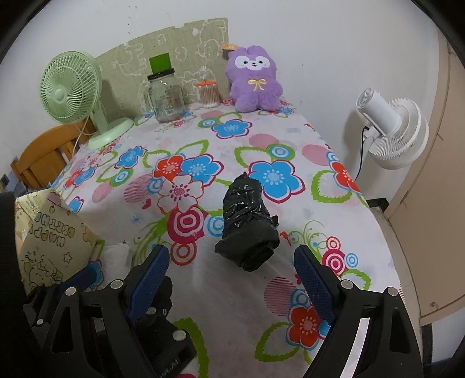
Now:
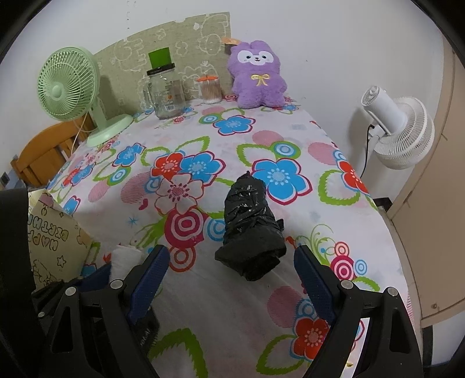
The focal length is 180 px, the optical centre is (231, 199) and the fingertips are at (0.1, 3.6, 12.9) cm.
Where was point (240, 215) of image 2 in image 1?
[238, 212]
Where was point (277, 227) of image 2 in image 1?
[272, 222]
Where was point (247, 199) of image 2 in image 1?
[244, 198]
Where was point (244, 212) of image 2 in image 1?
[241, 209]
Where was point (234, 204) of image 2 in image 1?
[231, 202]
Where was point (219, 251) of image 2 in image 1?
[218, 245]
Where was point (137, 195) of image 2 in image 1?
[140, 195]
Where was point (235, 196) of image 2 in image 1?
[233, 195]
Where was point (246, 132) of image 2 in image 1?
[243, 136]
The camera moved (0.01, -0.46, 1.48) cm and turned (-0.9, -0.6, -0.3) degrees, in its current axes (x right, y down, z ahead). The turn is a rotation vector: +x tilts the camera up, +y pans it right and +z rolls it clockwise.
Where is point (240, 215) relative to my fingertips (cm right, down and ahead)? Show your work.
Same point in image 1: (238, 212)
Lens distortion: small
Without the rotation = (238, 212) rotated by (0.9, 0.6, 0.3) degrees = (240, 209)
Disparity in y = 209 - 215 = -6 px, too small to triangulate
Estimated depth ≈ 15.4 cm
Right of the camera = (x - centre x) · depth / focal length = (240 - 231) · 15.4 / 180 = 0.8 cm
Down from the camera = (y - centre y) · depth / focal length = (215 - 199) · 15.4 / 180 = 1.4 cm
Offset = (right, down, depth) - fingertips = (0.8, 1.4, 15.4) - (0.1, 3.6, 12.9) = (0.7, -2.2, 2.5) cm
Is that point where the fingertips would close? no
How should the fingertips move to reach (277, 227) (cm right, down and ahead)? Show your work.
Same point in image 1: (272, 222)
Lens distortion: small
Without the rotation = (272, 222) rotated by (0.9, 0.6, 0.3) degrees = (274, 219)
Disparity in y = 219 - 227 = -8 px, too small to triangulate
Estimated depth ≈ 13.5 cm
Right of the camera ≈ 3.6 cm
Down from the camera ≈ 2.2 cm
Offset = (right, down, depth) - fingertips = (3.6, 2.2, 13.5) - (0.1, 3.6, 12.9) = (3.5, -1.4, 0.6) cm
Is that point where the fingertips would close? maybe
